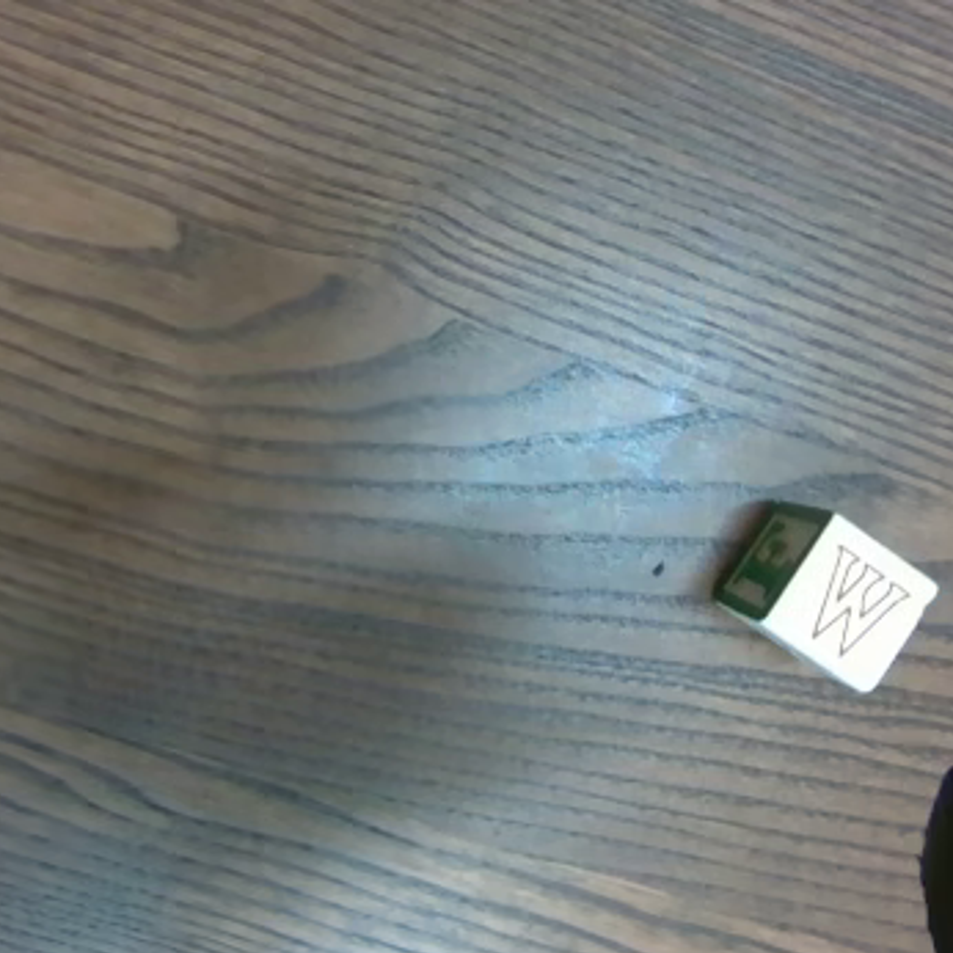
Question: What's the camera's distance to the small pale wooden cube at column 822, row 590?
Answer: Around 19.5 centimeters.

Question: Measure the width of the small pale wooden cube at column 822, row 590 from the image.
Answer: The small pale wooden cube at column 822, row 590: about 3.9 centimeters.

